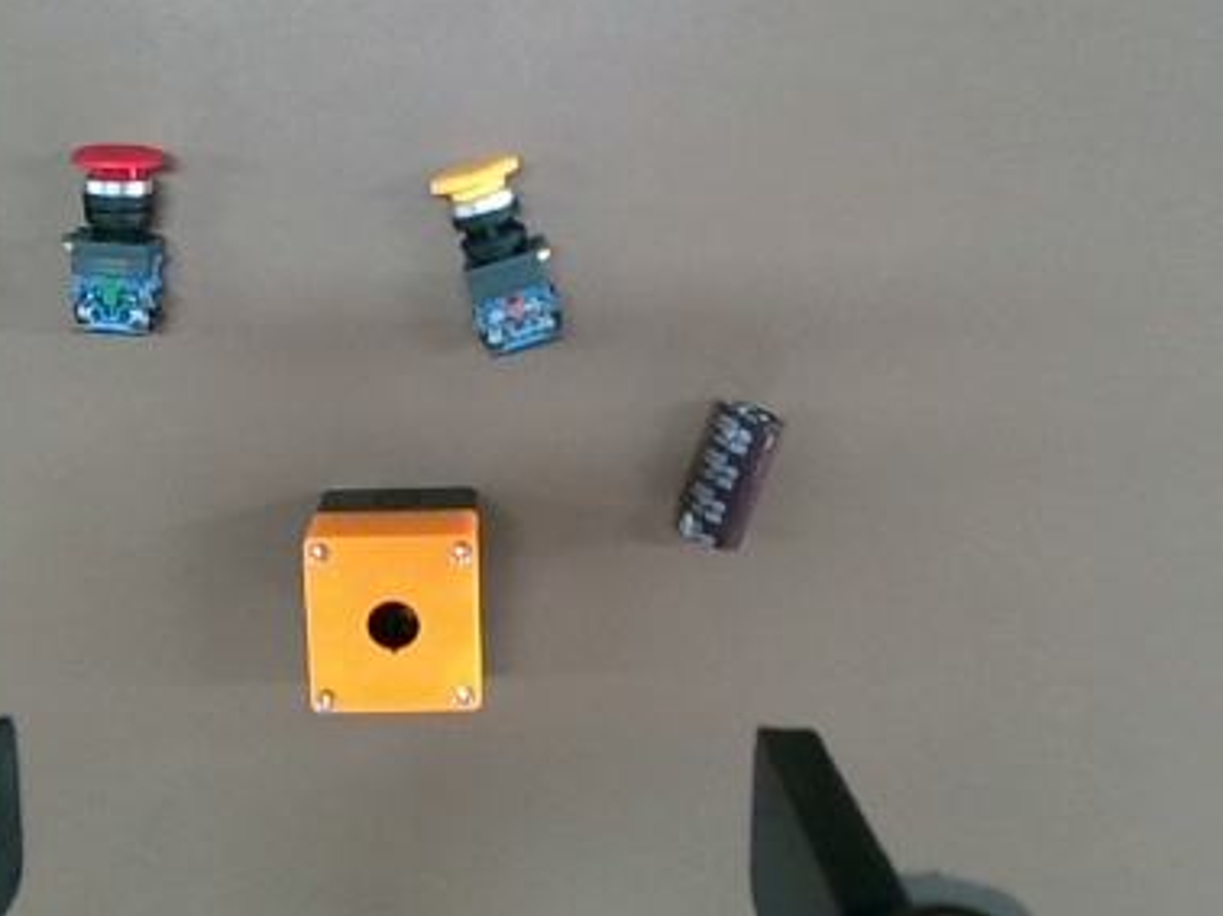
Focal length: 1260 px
[request] where is the red-capped button @ <108, 160> relative to the orange box @ <389, 558> in camera left/right, up/down, forward/back terms?
[reply] left: 0.117 m; up: 0.164 m; forward: 0.006 m
[request] Does the orange box @ <389, 558> measure more than 0.035 m in width?
[reply] yes
